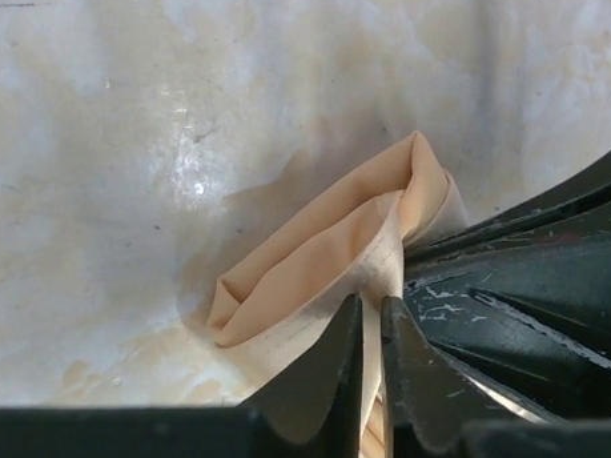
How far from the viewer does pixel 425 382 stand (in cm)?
8.6

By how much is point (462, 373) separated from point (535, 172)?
167 millimetres

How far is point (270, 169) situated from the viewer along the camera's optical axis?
16.4cm

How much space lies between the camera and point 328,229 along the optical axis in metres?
0.152

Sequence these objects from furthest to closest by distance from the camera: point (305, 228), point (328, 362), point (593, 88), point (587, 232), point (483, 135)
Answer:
point (593, 88), point (483, 135), point (305, 228), point (587, 232), point (328, 362)

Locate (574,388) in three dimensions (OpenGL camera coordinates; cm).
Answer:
(7.6, -4.5, -15.4)

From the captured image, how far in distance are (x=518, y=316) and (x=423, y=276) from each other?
27mm

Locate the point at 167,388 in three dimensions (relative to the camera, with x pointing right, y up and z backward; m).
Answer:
(-0.038, -0.044, -0.163)

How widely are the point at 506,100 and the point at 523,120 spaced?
0.014 m

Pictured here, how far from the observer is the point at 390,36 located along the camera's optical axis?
0.578ft

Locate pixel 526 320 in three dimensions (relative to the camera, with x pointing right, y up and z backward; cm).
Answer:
(5.9, -2.4, -14.7)

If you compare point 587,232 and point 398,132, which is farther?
point 398,132

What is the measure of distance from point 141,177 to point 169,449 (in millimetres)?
112

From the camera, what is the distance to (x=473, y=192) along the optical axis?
21.5cm

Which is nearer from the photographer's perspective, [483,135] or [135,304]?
[135,304]

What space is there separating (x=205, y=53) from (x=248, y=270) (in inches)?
2.25

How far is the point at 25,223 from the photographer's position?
5.27 inches

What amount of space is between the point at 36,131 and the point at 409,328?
0.295ft

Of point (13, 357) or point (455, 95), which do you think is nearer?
point (13, 357)

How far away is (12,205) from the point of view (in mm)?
131

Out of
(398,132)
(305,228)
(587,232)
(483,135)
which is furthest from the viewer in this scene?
(483,135)

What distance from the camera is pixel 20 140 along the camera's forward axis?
5.09 inches

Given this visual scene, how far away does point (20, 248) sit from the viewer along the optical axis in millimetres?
134
